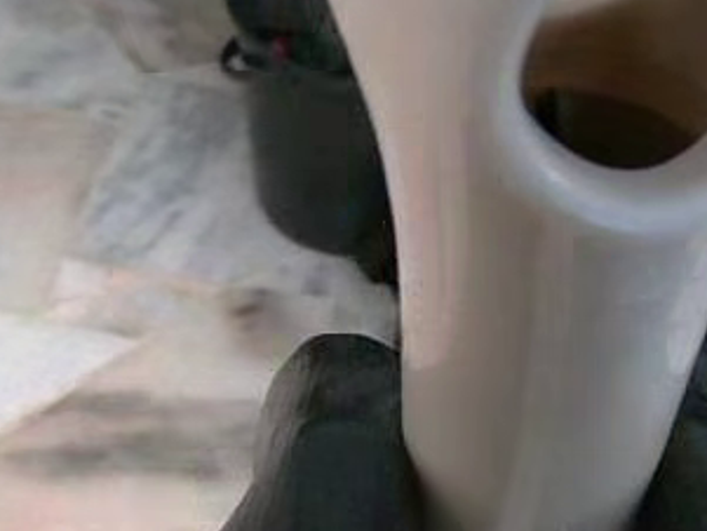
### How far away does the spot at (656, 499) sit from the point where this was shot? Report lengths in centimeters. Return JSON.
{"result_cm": 7.3}

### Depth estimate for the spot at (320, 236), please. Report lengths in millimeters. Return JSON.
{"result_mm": 1110}

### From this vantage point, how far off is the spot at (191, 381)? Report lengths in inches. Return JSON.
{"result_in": 39.6}

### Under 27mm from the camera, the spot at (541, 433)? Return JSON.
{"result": false}

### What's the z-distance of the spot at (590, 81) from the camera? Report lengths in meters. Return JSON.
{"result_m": 0.065}

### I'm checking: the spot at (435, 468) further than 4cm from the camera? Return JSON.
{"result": true}

